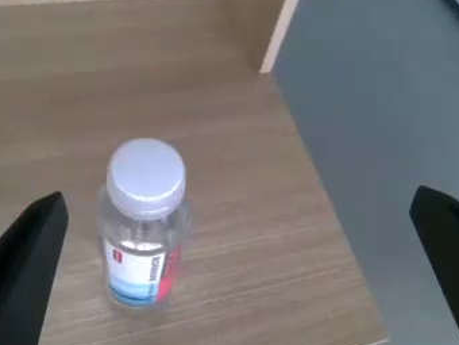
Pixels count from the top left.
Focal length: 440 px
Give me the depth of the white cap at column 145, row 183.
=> ~21.9 centimeters
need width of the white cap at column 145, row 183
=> ~3.8 centimeters
